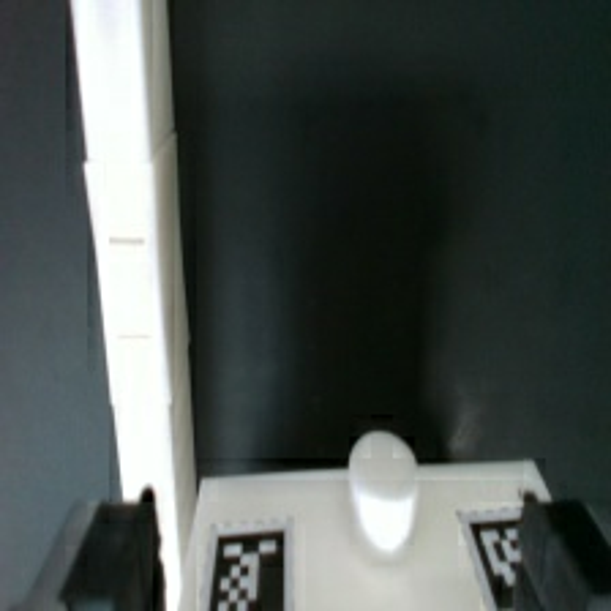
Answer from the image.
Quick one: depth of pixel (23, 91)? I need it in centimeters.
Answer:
16.1
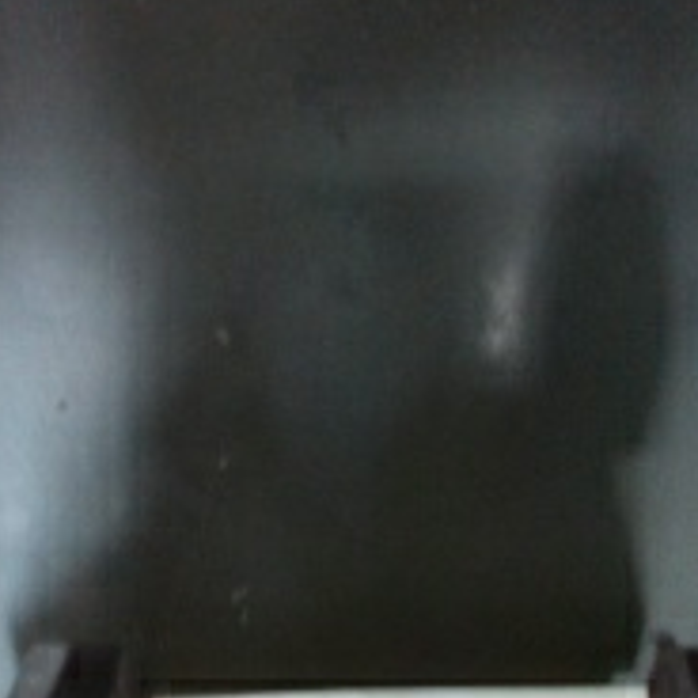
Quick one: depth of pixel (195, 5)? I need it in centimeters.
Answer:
6.9
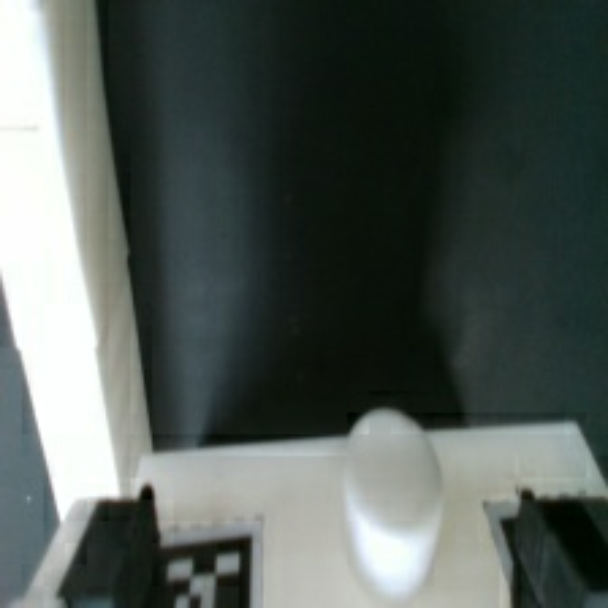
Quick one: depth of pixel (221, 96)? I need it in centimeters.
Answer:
13.0
